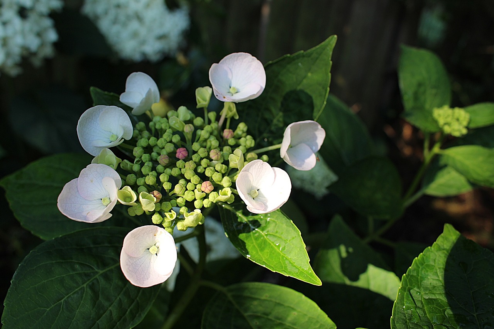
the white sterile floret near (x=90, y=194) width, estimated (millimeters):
27
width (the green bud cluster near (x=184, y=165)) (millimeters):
64
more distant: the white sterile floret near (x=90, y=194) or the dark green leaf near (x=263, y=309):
dark green leaf
